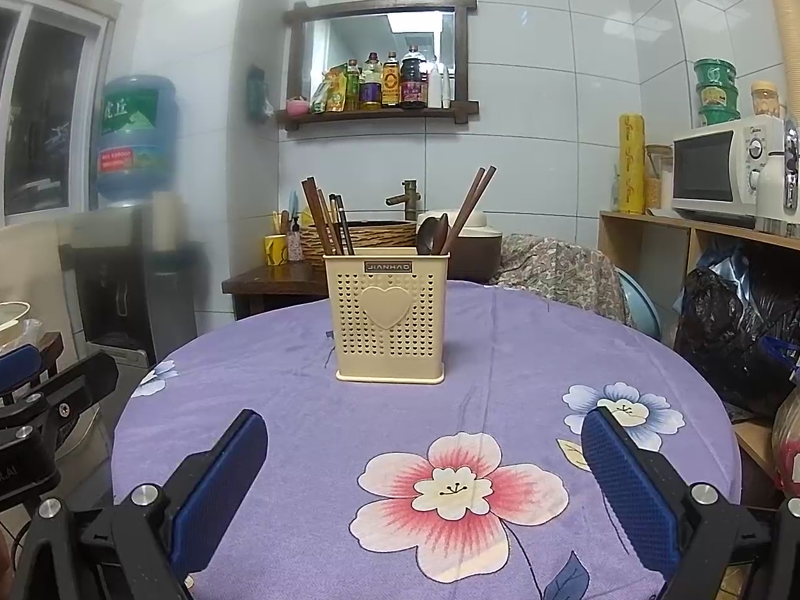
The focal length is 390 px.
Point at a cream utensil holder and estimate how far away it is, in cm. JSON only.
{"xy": [385, 294], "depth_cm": 43.7}
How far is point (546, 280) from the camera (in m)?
1.004
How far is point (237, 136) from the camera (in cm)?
109.6
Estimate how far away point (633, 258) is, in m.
1.437
